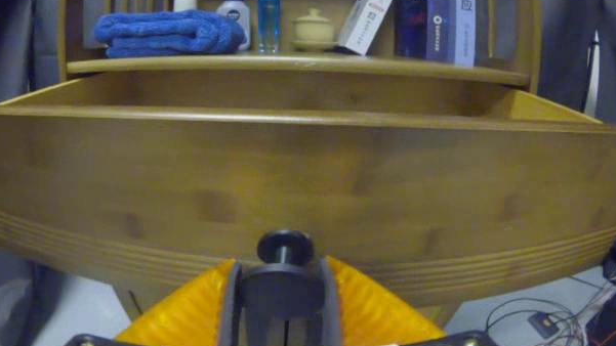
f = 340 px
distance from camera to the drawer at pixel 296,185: 15.4 centimeters
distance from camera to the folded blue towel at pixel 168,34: 33.4 centimeters
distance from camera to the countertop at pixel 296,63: 30.8 centimeters
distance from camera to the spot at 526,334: 40.1 centimeters
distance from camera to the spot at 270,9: 50.8 centimeters
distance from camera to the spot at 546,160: 15.1 centimeters
